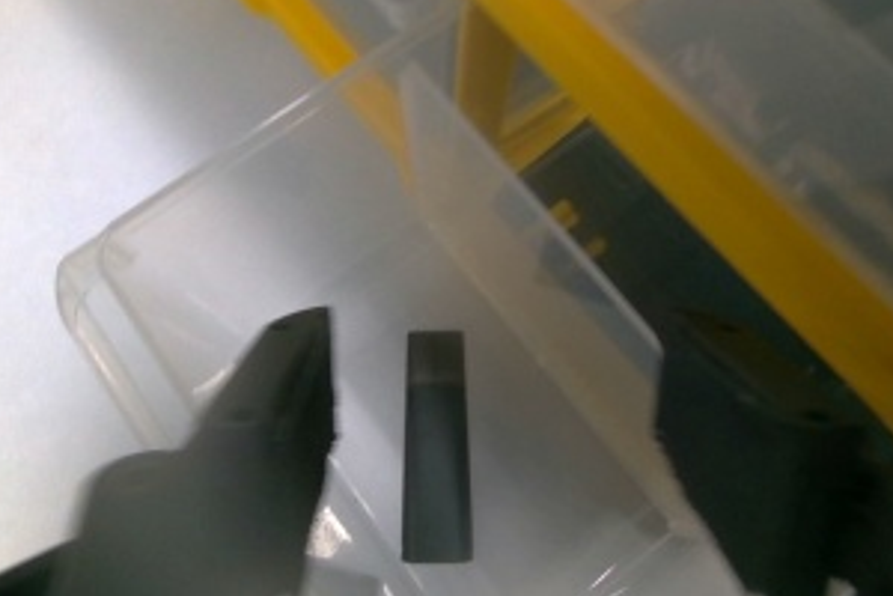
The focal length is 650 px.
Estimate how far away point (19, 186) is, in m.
0.228
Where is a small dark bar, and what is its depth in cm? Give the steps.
Pixel: (436, 442)
Opposite edges: (437, 332), (437, 561)
Size in pixels = 561 - 332 = 229 px
True size ≈ 6.0 cm
Distance from the camera = focal length * true size / size in pixels = 650 * 6.0 / 229 = 17.0 cm
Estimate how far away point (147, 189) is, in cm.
22.7
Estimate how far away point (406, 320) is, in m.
0.212
